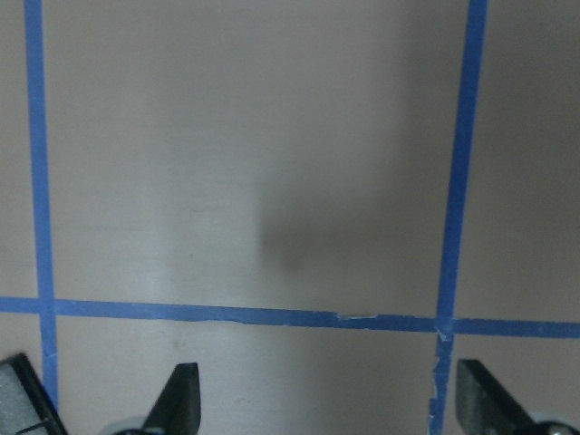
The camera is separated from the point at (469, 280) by 24 cm.
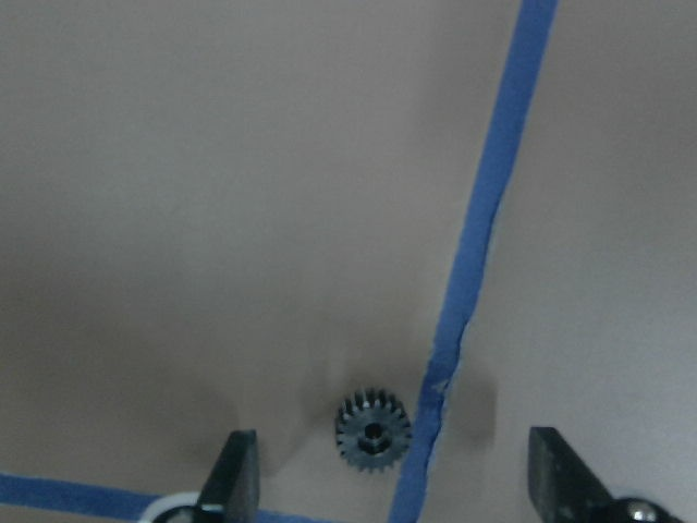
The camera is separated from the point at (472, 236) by 15 cm.
